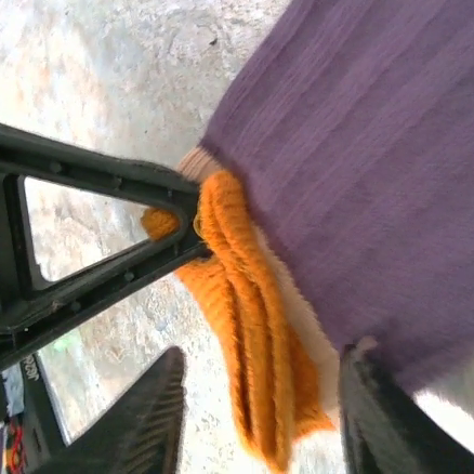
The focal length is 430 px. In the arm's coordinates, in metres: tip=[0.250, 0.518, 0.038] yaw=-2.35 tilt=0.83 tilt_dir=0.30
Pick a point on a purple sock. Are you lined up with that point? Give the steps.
Purple sock: at (423, 140)
Going straight down, the gripper lands at: (315, 344)
Offset right in the picture: about 0.024 m
Offset up in the picture: about 0.051 m
Picture right, in the arm's axes = (cos(yaw), sin(yaw)) = (cos(-2.35), sin(-2.35)) = (-0.703, -0.711)
Picture up, in the arm's axes = (-sin(yaw), cos(yaw)) = (0.711, -0.703)
Move = offset right * picture right + offset up * picture up = 0.024 * (-0.703, -0.711) + 0.051 * (0.711, -0.703) = (0.019, -0.053) m
Target = tip + move = (0.250, 0.518) + (0.019, -0.053) = (0.269, 0.465) m
Length of the move = sqrt(0.019^2 + (-0.053)^2) = 0.056 m
Lined up (within 0.02 m)? 0.056 >= 0.02, so no
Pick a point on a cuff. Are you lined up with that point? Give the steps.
Cuff: at (247, 323)
Going straight down, the gripper lands at: (315, 344)
Offset right in the picture: about -0.013 m
Offset up in the picture: about 0.005 m
Picture right, in the arm's axes = (cos(yaw), sin(yaw)) = (cos(-2.35), sin(-2.35)) = (-0.703, -0.711)
Picture up, in the arm's axes = (-sin(yaw), cos(yaw)) = (0.711, -0.703)
Move = offset right * picture right + offset up * picture up = -0.013 * (-0.703, -0.711) + 0.005 * (0.711, -0.703) = (0.013, 0.006) m
Target = tip + move = (0.250, 0.518) + (0.013, 0.006) = (0.263, 0.524) m
Length of the move = sqrt(0.013^2 + 0.006^2) = 0.014 m
Lined up (within 0.02 m)? 0.014 < 0.02, so yes
